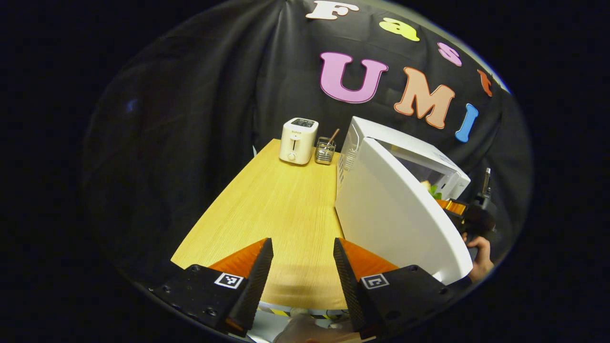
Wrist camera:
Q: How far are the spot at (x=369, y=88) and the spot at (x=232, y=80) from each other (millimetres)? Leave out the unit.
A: 630
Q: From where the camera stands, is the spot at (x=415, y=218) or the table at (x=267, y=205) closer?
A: spot at (x=415, y=218)
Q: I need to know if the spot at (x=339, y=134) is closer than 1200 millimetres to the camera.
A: Yes
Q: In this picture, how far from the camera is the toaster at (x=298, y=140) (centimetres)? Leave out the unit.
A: 54.7
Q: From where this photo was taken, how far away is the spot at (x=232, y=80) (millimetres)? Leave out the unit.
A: 488
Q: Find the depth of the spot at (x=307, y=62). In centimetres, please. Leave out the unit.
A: 55.7
